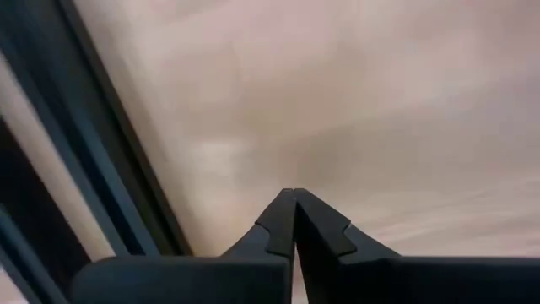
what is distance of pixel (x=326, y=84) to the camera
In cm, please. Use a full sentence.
Relative to the camera, pixel (x=326, y=84) sits at a depth of 11.1 cm.
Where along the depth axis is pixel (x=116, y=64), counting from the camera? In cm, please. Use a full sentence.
Pixel (x=116, y=64) sits 11.5 cm from the camera.
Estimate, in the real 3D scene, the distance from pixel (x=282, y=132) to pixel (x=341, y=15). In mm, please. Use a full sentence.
Going straight from pixel (x=282, y=132) to pixel (x=341, y=15) covers 50 mm.
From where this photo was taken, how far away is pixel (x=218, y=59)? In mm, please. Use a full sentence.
Pixel (x=218, y=59) is at a depth of 111 mm.
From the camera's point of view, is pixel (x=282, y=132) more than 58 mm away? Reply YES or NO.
YES
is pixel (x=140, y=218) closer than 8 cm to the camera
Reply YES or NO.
NO
